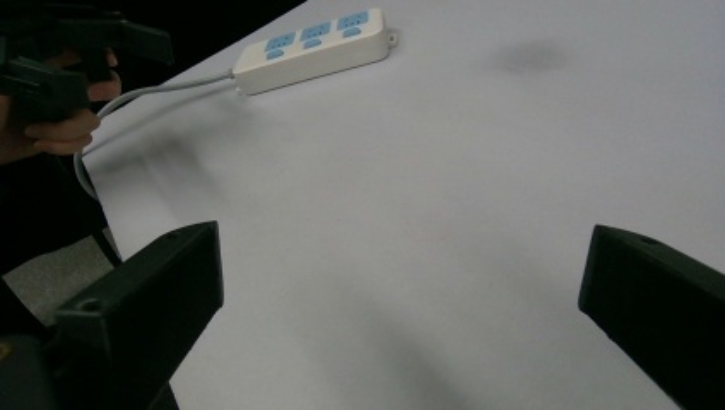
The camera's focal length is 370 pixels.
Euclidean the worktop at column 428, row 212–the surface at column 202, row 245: 153 mm
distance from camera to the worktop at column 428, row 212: 221 mm
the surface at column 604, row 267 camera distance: 77 mm
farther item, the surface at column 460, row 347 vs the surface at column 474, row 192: the surface at column 474, row 192
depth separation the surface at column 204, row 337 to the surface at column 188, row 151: 148 mm
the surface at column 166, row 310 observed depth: 75 mm
